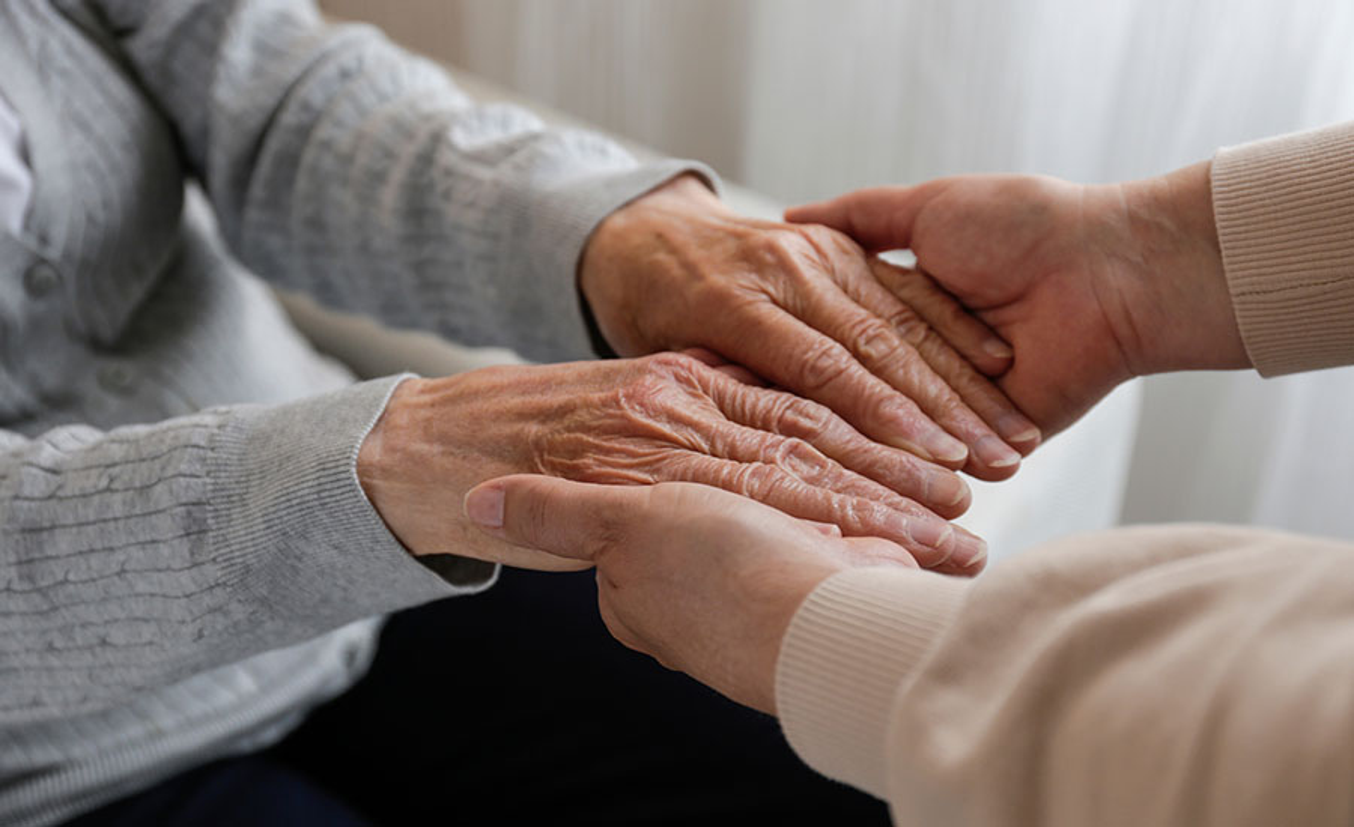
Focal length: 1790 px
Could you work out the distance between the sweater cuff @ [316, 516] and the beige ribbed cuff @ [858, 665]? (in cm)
21.6 centimetres

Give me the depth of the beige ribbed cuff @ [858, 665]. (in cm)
47.0 centimetres

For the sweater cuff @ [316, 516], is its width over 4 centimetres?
yep

